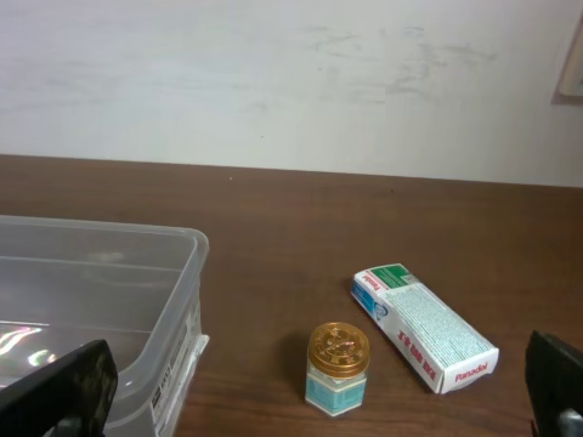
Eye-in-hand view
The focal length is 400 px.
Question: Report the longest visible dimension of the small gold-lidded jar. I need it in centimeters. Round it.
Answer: 6 cm

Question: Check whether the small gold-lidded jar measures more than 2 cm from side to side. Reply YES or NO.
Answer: YES

